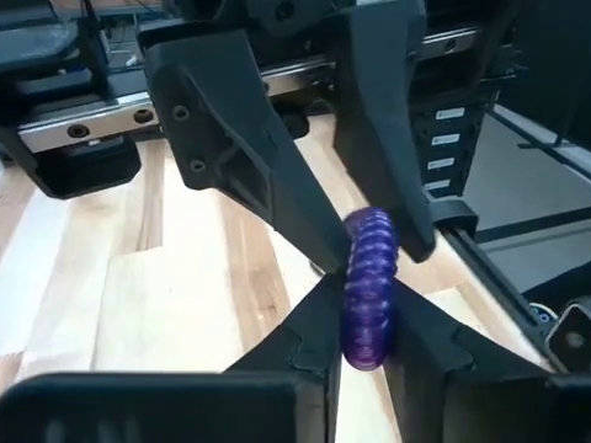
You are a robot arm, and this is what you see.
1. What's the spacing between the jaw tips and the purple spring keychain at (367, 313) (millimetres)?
27mm
